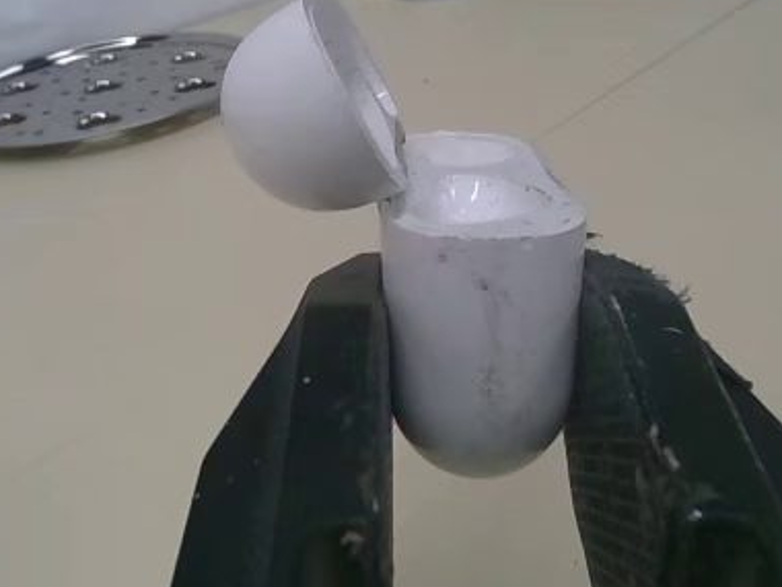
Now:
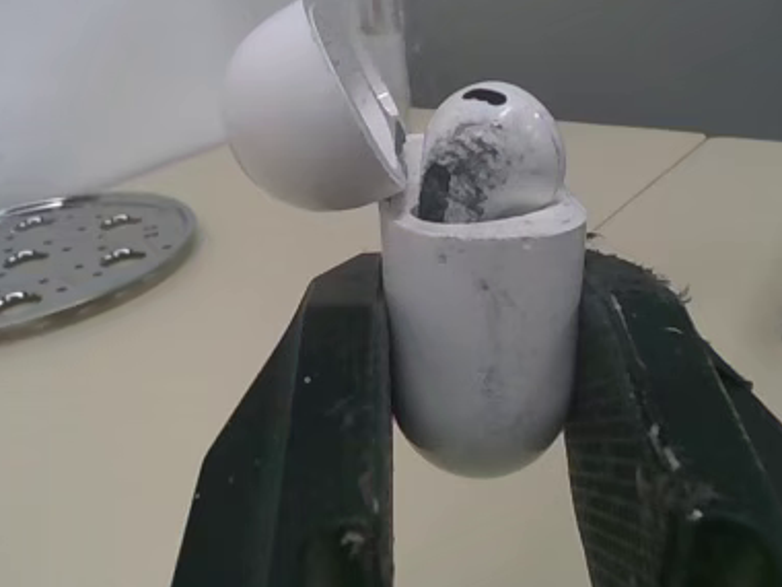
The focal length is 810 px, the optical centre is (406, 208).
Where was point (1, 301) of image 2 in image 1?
[85, 120]
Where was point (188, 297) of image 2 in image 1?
hidden
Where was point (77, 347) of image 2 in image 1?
[158, 158]
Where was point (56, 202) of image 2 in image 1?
[128, 41]
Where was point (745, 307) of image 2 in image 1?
out of view
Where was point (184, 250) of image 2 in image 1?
hidden
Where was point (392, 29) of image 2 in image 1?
out of view
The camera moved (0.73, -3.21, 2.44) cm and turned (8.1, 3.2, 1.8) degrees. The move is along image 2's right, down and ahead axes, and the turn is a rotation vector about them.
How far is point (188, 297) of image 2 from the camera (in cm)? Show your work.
Same point in image 1: hidden, so can't triangulate
Depth ≈ 45.4 cm
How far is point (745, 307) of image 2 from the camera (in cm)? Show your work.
Same point in image 1: out of view, so can't triangulate
Depth ≈ 37.0 cm
